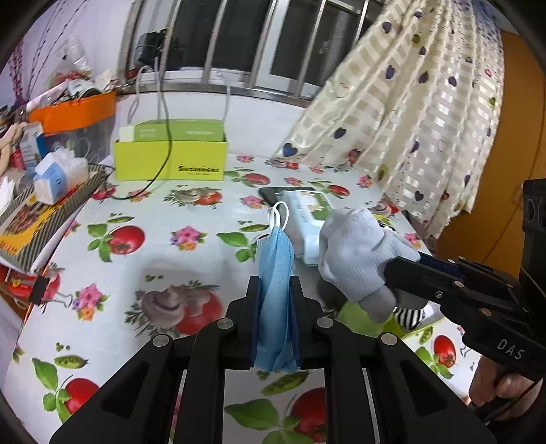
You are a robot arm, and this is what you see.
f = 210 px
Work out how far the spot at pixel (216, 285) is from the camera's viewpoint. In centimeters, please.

Approximately 25.6cm.

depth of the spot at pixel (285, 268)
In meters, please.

Approximately 0.114m.

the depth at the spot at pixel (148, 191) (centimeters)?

Approximately 38.3cm.

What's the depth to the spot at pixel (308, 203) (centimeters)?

Approximately 33.7cm.

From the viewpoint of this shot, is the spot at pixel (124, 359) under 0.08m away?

No.

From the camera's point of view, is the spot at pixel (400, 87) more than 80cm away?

No.

